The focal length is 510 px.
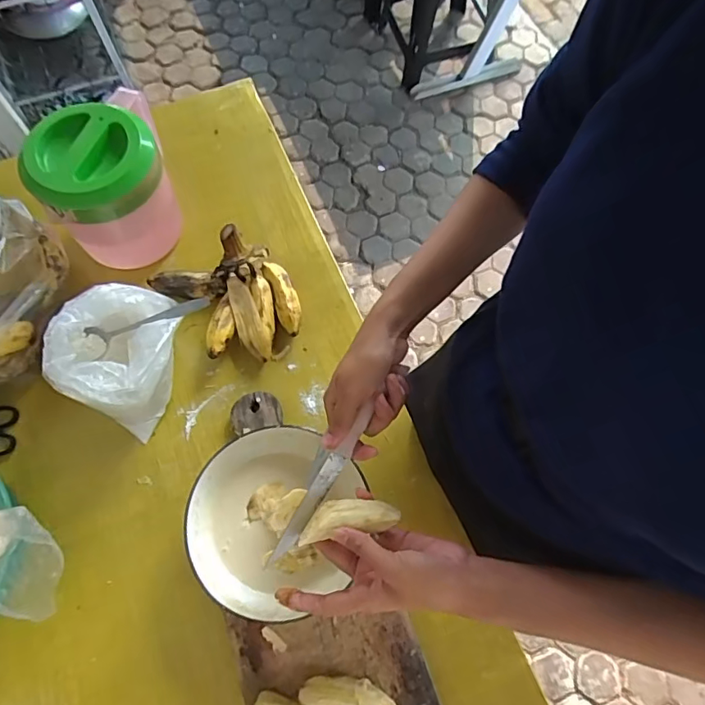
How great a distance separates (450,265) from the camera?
0.433 metres

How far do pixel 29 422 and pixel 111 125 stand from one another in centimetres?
34.6

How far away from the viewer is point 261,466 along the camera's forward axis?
0.525 meters

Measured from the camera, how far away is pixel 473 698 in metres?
0.492

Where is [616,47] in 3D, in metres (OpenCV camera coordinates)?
(0.133, -0.153, 0.256)

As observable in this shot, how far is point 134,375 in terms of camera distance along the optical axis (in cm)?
49.6

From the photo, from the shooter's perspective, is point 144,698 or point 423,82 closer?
point 144,698

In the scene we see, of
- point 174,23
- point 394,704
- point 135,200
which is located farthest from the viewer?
point 174,23

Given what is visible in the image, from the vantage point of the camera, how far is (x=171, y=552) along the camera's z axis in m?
0.538

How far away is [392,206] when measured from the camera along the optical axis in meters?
1.605

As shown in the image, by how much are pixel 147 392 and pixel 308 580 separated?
0.792 ft

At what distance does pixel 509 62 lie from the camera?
1812mm

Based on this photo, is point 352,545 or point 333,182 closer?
point 352,545

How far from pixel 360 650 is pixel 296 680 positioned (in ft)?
0.211

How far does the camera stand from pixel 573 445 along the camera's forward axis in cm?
30.8

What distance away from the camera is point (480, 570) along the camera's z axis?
1.254 feet

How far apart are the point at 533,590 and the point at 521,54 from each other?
1.985 metres

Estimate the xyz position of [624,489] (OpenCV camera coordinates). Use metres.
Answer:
(0.150, 0.076, 0.281)

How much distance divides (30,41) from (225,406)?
5.842ft

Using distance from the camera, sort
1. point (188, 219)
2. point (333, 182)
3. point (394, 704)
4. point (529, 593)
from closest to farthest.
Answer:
point (529, 593)
point (394, 704)
point (188, 219)
point (333, 182)

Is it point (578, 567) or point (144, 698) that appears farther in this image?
point (144, 698)

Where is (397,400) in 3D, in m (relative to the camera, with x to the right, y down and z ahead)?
(0.038, 0.041, 0.437)

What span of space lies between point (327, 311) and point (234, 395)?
0.494 feet
